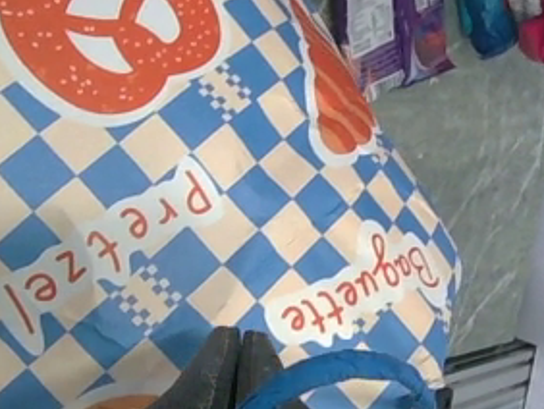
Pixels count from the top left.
The range from the camera to pixel (525, 371) is 93.6 cm.
Taking depth into account, pixel (103, 382) and pixel (228, 166) are 5.1 cm apart.
From the viewpoint of this photo, pixel (103, 382) is 14.4 cm away.
The 3D distance between pixel (232, 342) and pixel (89, 109) comes to 5.4 cm.
